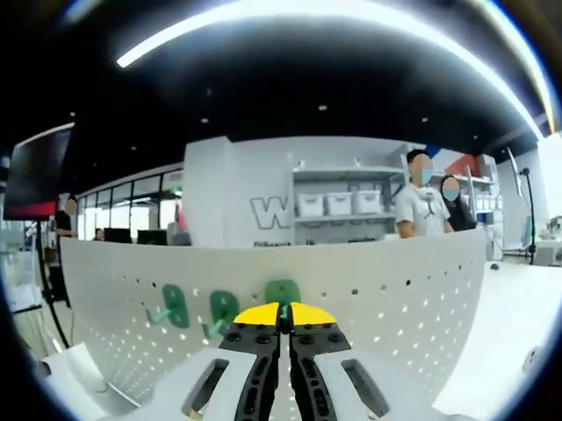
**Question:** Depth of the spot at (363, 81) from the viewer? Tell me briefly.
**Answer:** Around 1.65 meters.

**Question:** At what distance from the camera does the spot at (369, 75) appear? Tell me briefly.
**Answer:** Roughly 1.54 meters.

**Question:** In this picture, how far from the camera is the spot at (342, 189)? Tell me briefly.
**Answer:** That's 2.56 meters.

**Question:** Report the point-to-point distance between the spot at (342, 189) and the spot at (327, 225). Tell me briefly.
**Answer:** The distance is about 0.58 meters.

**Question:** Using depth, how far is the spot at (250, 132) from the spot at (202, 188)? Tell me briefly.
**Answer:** My estimate is 1.14 meters.

